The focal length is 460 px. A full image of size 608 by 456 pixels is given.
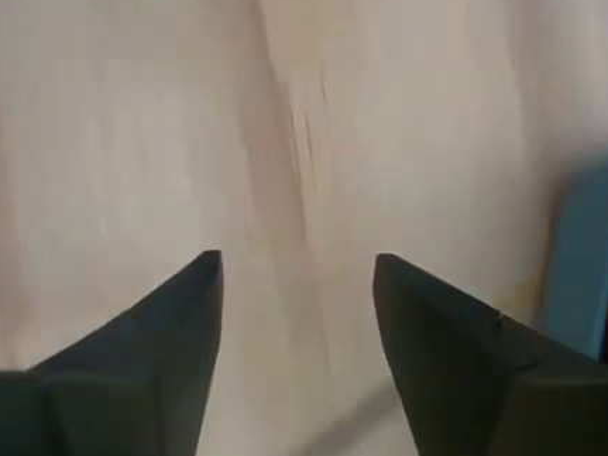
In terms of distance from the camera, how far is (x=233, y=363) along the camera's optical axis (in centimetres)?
20.4

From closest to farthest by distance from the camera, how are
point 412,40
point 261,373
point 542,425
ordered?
point 542,425
point 261,373
point 412,40

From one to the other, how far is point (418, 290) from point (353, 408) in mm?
141

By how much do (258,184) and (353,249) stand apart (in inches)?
2.09

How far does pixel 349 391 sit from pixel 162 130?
0.147 metres

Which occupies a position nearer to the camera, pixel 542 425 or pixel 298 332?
pixel 542 425

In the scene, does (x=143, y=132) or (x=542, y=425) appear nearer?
(x=542, y=425)

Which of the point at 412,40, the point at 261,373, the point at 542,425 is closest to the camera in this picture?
the point at 542,425

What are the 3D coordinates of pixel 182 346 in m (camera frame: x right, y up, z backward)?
(-0.018, -0.018, -0.068)

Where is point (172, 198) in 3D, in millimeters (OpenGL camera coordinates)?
(-60, 14, -205)

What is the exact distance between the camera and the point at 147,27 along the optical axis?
209mm

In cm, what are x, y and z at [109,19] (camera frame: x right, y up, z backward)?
(-9.2, 9.9, -20.7)

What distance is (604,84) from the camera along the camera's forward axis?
236 mm

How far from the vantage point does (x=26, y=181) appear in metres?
0.197

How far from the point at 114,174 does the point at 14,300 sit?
72mm

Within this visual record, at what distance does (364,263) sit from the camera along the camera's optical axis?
0.703 feet

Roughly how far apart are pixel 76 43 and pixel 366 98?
0.139 metres

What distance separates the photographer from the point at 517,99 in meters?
0.229

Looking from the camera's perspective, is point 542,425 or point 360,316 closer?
point 542,425

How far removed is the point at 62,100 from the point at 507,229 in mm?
217

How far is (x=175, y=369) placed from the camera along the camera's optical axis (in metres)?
0.065

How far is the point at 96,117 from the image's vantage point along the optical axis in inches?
8.00

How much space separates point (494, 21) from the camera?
231 mm
